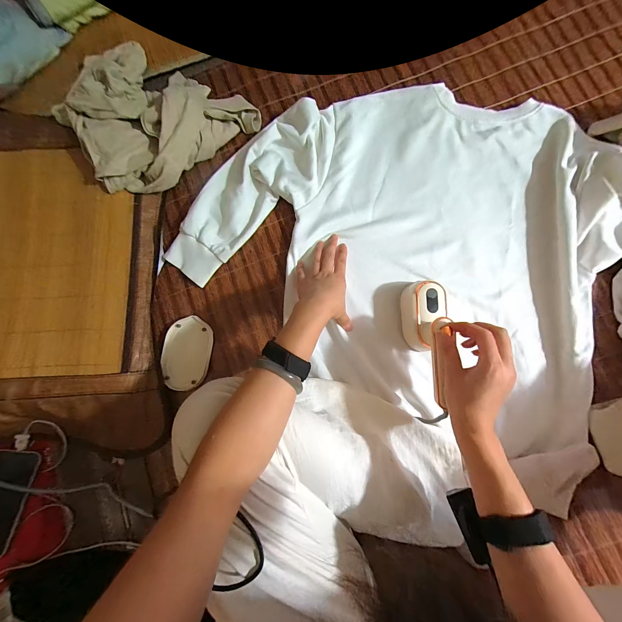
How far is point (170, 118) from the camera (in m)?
0.464
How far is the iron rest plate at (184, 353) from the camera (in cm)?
49.6
